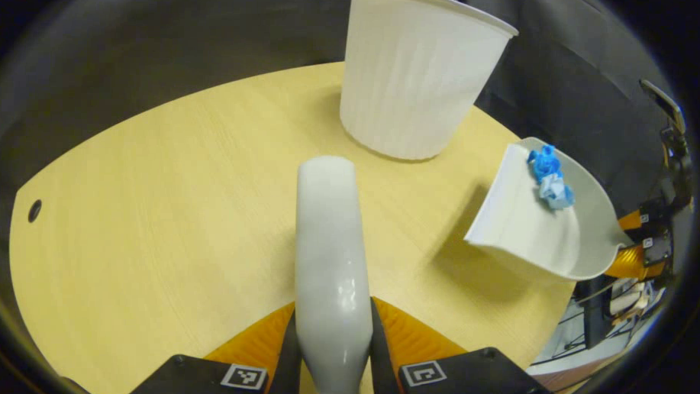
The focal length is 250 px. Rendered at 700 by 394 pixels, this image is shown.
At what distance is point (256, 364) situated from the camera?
72 millimetres

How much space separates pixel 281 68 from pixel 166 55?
27.1 centimetres

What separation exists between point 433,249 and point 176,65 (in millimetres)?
558

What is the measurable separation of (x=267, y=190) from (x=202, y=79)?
13.92 inches

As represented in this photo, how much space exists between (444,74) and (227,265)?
315mm

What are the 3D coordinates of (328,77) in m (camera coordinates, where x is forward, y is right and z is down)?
(0.489, -0.044, -0.306)

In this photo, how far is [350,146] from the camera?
351 mm

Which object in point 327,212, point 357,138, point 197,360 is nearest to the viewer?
point 197,360

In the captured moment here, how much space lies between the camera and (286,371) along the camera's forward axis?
2.79 inches

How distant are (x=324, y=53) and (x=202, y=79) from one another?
0.985 ft

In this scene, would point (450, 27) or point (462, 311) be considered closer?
point (450, 27)

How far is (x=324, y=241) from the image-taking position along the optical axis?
127 mm

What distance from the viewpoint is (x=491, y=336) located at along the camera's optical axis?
0.201 metres

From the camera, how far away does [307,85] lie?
0.451 meters

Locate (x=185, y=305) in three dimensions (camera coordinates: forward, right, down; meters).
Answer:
(0.177, -0.159, 0.122)

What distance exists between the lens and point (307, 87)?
44.7 centimetres

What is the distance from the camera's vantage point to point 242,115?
362mm

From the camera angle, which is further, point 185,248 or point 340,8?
point 340,8

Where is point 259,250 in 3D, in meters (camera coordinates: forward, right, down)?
(0.234, -0.092, 0.063)

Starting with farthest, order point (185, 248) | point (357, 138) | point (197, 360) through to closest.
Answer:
point (357, 138), point (185, 248), point (197, 360)

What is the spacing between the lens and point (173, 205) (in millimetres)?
241

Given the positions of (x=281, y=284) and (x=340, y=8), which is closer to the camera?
(x=281, y=284)

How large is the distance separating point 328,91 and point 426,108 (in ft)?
0.856
